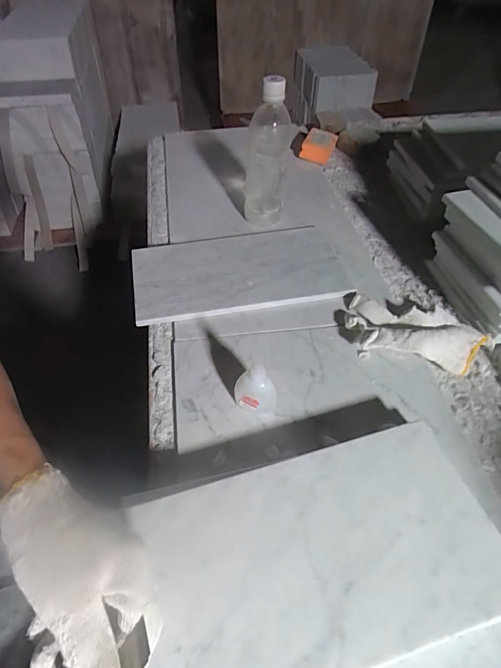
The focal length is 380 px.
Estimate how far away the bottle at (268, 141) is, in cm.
57.9
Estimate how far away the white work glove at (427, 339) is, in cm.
47.2
